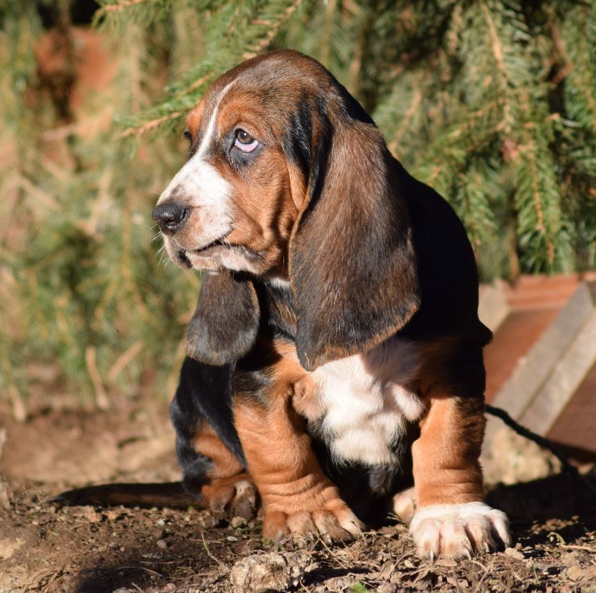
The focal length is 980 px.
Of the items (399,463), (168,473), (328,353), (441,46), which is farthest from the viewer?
(168,473)

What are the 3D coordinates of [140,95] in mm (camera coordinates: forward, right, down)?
(5021, -806, -1032)

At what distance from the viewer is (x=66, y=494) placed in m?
3.32

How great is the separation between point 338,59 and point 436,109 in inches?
22.8

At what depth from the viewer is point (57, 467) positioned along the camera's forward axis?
524cm

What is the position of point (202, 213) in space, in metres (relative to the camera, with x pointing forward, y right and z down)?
(2.72, -0.27, -0.23)

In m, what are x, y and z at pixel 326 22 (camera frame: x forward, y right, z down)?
(4.42, 0.13, -1.24)

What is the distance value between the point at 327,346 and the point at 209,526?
912 mm

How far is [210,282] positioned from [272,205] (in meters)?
0.40

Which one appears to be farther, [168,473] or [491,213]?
[168,473]

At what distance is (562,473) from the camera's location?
170 inches

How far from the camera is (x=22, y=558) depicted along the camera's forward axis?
2.87 metres

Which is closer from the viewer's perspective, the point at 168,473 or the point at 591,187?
the point at 591,187

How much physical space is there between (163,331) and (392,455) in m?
2.45

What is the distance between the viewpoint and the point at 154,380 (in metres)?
6.31

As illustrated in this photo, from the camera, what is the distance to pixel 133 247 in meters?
5.07

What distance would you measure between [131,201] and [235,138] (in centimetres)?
237

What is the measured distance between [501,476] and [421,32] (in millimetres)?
1977

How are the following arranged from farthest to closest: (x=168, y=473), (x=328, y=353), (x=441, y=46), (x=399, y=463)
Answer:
1. (x=168, y=473)
2. (x=441, y=46)
3. (x=399, y=463)
4. (x=328, y=353)

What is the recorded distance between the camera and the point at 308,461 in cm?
302

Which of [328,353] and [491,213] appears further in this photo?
[491,213]

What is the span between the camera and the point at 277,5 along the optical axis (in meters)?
3.41

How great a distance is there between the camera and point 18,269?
17.2ft
